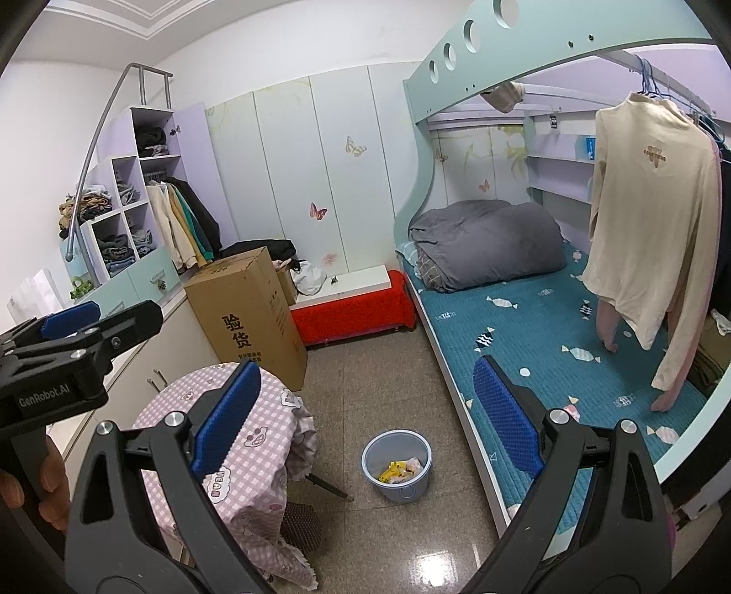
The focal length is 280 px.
The z-distance from the camera to the spot at pixel (433, 446) is 43 in.
The spot at pixel (475, 312) appears at a camera distance of 49 in.
Comparing how far the spot at pixel (274, 323) and the spot at pixel (494, 105) are from the camera, the nearer is the spot at pixel (494, 105).
The real-world distance between the spot at pixel (559, 352) and the spot at pixel (475, 312) is approximately 18 in.
Measured in 3D, the distance from the spot at pixel (433, 446) to the spot at pixel (274, 323) is 40 in.
Of the spot at pixel (159, 286) and the spot at pixel (559, 352), the one farther from the camera is the spot at pixel (159, 286).
In this image, the depth of the spot at pixel (423, 242) is roughly 64 in.
